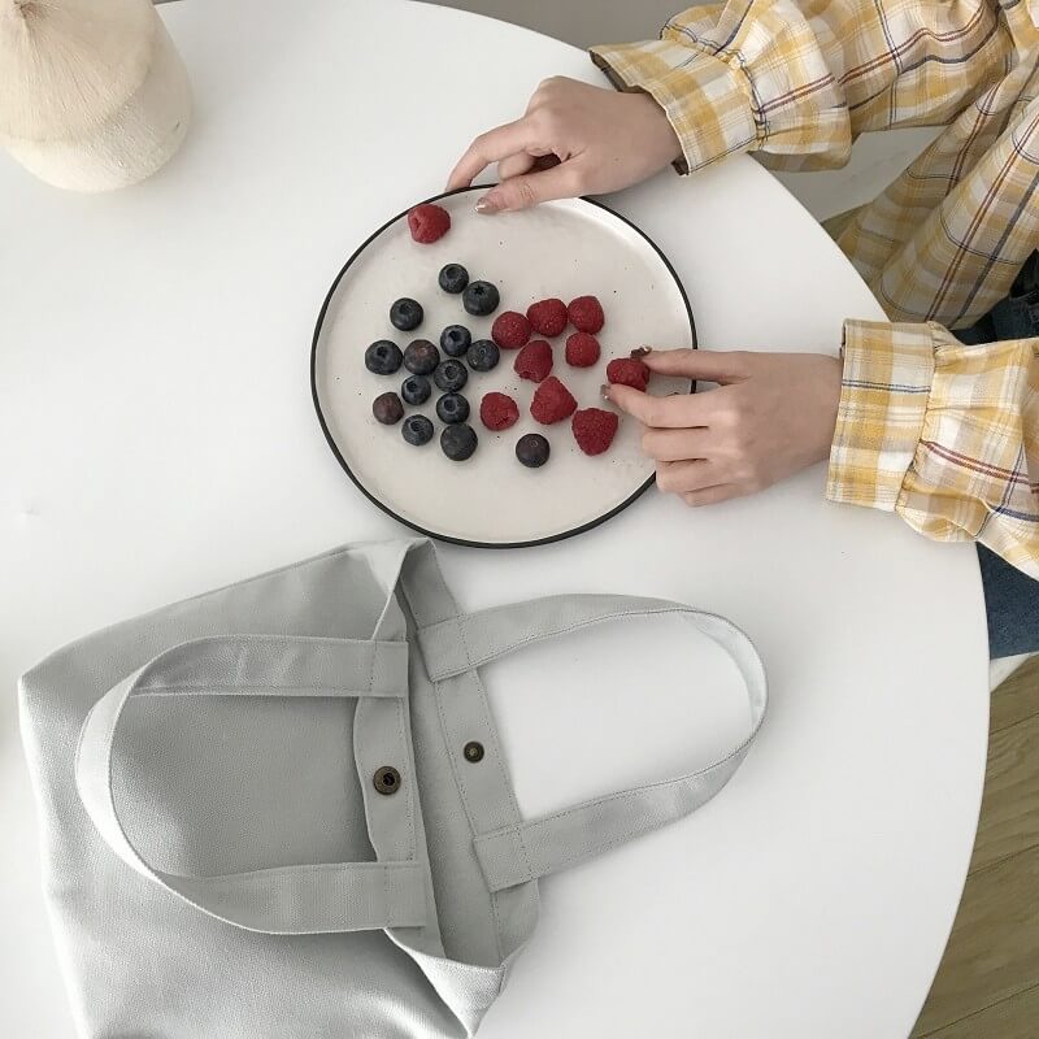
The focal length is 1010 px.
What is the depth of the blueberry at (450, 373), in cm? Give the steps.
Edge pixels: (433, 375), (468, 375)
Actual size ≈ 2.5 cm
Apparent size = 468 − 433 = 35 px
Distance = focal length × actual size ÷ apparent size = 1010 × 2.5 ÷ 35 = 72.1 cm
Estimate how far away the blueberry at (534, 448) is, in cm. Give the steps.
Edge pixels: (532, 433), (532, 469)
Actual size ≈ 2.5 cm
Apparent size = 469 − 433 = 36 px
Distance = focal length × actual size ÷ apparent size = 1010 × 2.5 ÷ 36 = 70.1 cm
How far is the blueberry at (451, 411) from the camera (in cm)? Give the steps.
Edge pixels: (435, 409), (470, 409)
Actual size ≈ 2.4 cm
Apparent size = 470 − 435 = 35 px
Distance = focal length × actual size ÷ apparent size = 1010 × 2.4 ÷ 35 = 69.3 cm
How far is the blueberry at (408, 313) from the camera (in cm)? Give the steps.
Edge pixels: (407, 297), (407, 332)
Actual size ≈ 2.5 cm
Apparent size = 332 − 297 = 35 px
Distance = focal length × actual size ÷ apparent size = 1010 × 2.5 ÷ 35 = 72.1 cm
